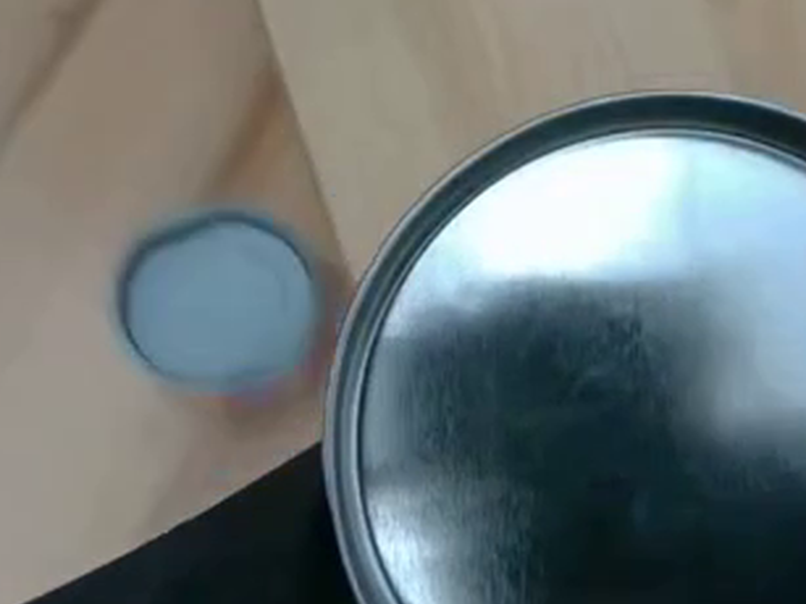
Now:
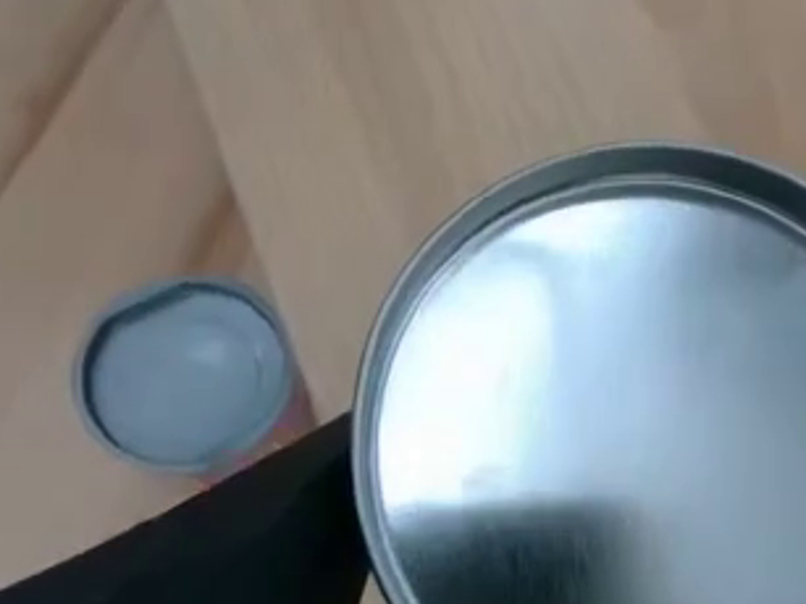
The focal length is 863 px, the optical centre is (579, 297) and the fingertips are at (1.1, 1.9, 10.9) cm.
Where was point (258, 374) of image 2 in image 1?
[285, 304]
